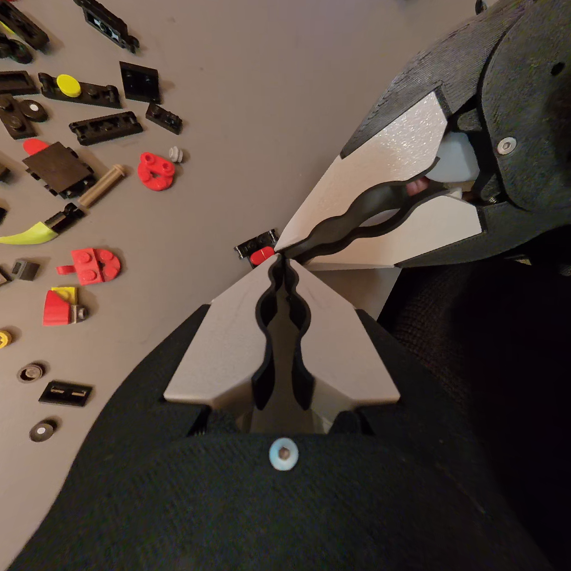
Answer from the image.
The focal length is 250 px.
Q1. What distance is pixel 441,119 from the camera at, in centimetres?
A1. 9.8 centimetres

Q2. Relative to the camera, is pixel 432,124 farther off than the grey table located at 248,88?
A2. no

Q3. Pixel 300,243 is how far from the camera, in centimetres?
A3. 13.9 centimetres

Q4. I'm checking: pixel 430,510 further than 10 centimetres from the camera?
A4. no

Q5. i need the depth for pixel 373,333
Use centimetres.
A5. 8.4 centimetres

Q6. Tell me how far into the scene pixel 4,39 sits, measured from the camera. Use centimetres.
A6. 10.2 centimetres

